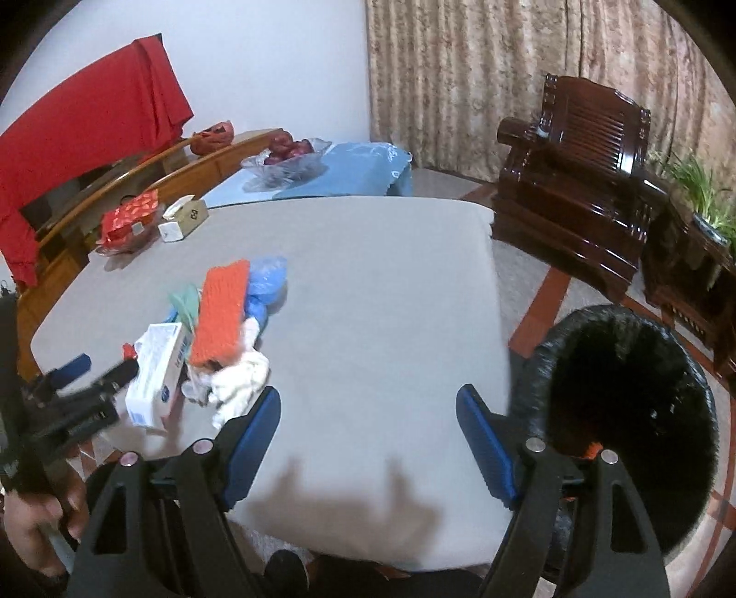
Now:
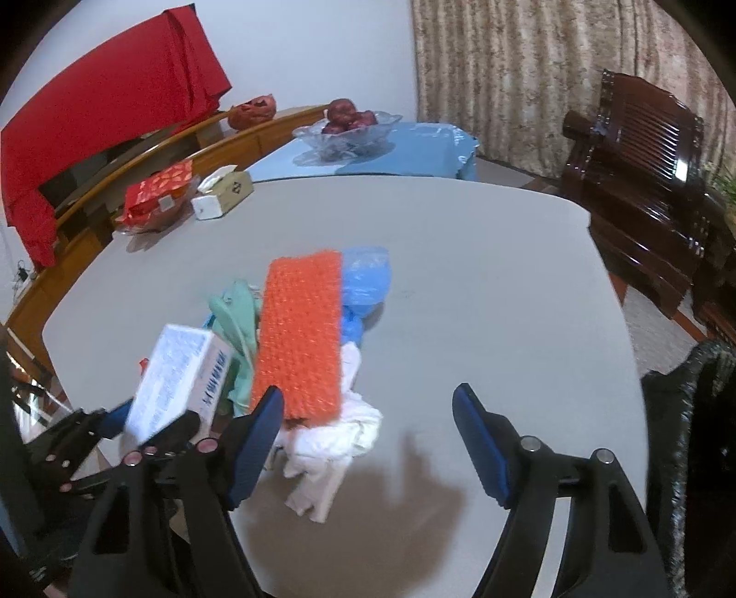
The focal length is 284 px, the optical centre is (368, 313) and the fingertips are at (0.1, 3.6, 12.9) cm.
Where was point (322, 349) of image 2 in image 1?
[231, 321]
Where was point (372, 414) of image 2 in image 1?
[261, 358]
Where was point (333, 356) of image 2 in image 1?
[237, 325]
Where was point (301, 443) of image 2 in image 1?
[217, 379]
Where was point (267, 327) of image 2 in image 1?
[201, 311]
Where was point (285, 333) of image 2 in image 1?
[212, 313]
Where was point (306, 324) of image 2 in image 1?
[224, 307]
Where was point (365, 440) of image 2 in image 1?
[258, 377]
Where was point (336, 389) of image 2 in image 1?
[237, 344]
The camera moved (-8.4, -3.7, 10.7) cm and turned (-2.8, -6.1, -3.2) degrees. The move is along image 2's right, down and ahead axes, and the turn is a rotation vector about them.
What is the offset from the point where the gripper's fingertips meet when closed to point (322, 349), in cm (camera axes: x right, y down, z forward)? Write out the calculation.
Same point in image 1: (231, 321)
Lens distortion: too large to triangulate
Estimated depth ~ 17.1 cm
Right of the camera = (x - centre x) * depth / focal length = (322 - 368) * 17.1 / 284 = -2.8 cm
Down from the camera = (y - centre y) * depth / focal length = (349 - 313) * 17.1 / 284 = 2.2 cm
From the fingertips = (right, down, depth) - fingertips = (-2.8, 2.2, 17.1) - (0.1, 3.6, 12.9) = (-2.9, -1.4, 4.2) cm
Would the fingertips close on that exact spot? no
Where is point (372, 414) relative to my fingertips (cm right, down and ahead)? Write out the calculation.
Same point in image 1: (261, 358)
Lens distortion: too large to triangulate
Estimated depth ~ 17.5 cm
Right of the camera ~ 0.2 cm
Down from the camera ~ 6.6 cm
From the fingertips = (right, down, depth) - fingertips = (0.2, 6.6, 17.5) - (0.1, 3.6, 12.9) = (0.1, 3.0, 4.6) cm
Would the fingertips close on that exact spot? no
